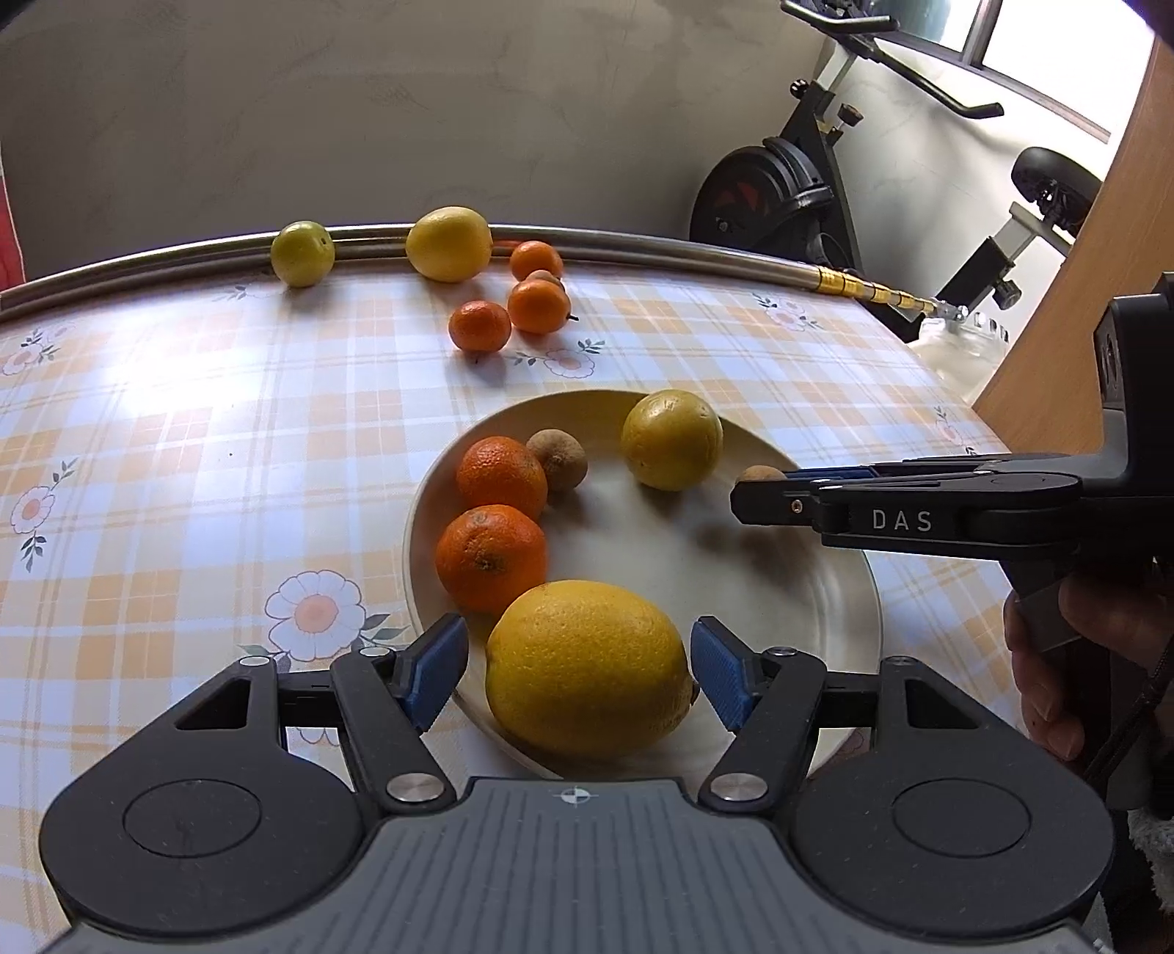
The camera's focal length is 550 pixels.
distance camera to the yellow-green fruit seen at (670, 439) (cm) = 23.4
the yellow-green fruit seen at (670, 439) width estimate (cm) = 4.7
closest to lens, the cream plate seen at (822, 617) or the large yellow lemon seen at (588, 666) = large yellow lemon
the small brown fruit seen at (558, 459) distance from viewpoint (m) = 0.233
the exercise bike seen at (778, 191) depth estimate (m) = 1.058
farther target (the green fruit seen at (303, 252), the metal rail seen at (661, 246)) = metal rail
